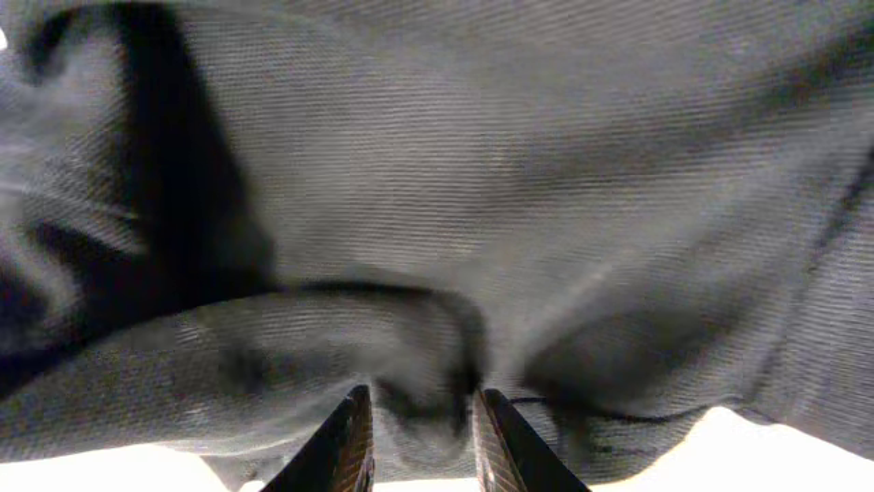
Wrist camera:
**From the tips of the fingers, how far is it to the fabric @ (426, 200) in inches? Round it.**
2 inches in a straight line.

